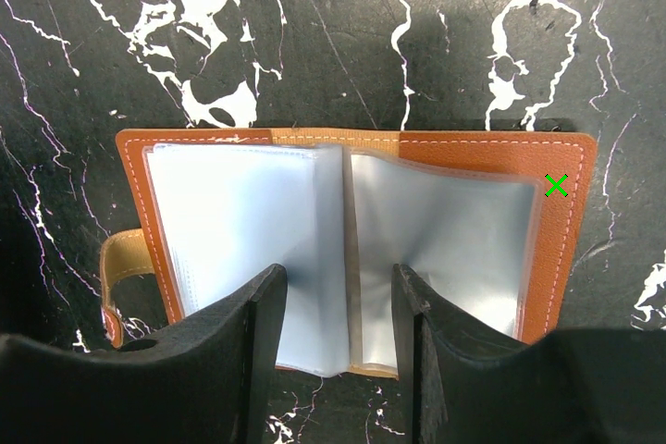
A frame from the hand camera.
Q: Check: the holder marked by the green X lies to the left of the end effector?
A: No.
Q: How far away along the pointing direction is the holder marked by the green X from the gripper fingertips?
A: 0.009 metres.
